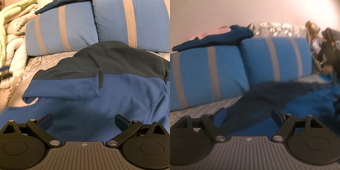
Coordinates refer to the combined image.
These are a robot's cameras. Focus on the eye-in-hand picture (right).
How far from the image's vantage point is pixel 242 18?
0.67 meters

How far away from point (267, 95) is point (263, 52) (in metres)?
0.25

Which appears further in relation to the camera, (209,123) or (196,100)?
(196,100)

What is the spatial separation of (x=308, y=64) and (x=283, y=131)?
747 mm

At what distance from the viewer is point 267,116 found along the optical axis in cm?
35.9

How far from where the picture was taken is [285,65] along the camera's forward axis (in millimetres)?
589

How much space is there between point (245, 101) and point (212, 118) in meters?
0.34

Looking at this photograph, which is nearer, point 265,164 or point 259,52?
point 265,164

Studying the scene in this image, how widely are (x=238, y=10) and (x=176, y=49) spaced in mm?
573

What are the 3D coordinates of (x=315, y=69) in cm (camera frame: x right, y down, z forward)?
(49.8, -12.8, 69.2)

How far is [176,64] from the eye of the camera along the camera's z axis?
1.169 ft

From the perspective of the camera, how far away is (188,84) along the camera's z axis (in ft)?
1.28

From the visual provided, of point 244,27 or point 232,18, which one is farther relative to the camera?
point 232,18

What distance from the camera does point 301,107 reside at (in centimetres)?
38.8

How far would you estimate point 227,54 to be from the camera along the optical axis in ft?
1.58

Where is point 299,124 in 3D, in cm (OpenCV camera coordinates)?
(4.7, 4.0, 8.7)

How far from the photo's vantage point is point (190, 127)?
0.06 meters
